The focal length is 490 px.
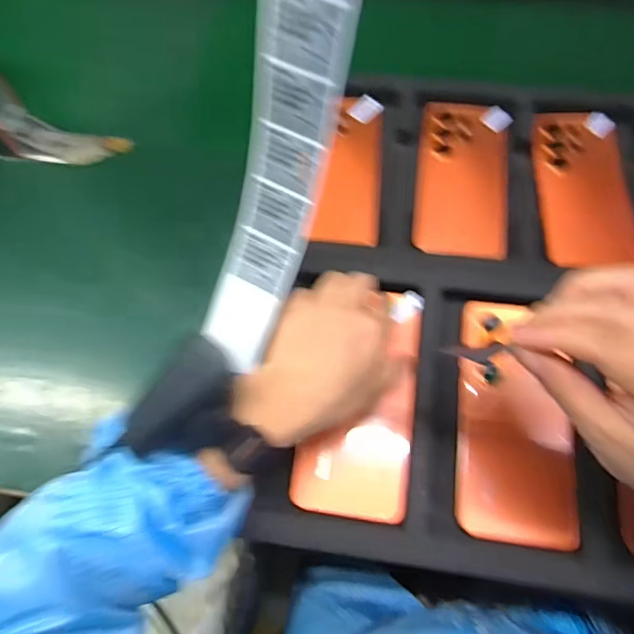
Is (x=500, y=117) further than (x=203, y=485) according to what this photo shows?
Yes

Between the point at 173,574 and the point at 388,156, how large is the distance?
40.5 cm

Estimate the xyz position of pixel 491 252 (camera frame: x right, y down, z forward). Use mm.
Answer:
(157, -58, 439)

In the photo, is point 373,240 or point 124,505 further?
point 373,240

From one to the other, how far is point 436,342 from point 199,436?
19.7 centimetres

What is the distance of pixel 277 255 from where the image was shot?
336 mm

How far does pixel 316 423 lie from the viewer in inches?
11.41

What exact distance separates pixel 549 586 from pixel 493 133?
0.402m

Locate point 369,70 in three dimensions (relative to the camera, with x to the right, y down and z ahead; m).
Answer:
(0.101, -0.478, 0.949)

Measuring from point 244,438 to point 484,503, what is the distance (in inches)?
7.29

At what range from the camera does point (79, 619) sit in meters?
0.243

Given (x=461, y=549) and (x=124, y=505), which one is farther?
(x=461, y=549)

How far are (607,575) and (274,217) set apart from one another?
0.316 m

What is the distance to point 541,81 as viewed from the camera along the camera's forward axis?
77.0cm

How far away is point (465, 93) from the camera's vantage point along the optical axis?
497mm

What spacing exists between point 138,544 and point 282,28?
268 mm

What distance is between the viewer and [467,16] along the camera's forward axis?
82.2 cm

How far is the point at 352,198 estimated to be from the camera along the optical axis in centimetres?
47.0

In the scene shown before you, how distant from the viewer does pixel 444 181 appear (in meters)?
0.469

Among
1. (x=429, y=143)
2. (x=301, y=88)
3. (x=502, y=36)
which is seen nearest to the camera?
(x=301, y=88)

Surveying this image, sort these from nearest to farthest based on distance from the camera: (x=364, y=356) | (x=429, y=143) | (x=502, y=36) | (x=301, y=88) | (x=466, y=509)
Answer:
(x=301, y=88) → (x=364, y=356) → (x=466, y=509) → (x=429, y=143) → (x=502, y=36)

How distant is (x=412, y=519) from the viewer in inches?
12.92

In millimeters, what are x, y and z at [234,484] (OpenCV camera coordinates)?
(-47, 96, 278)
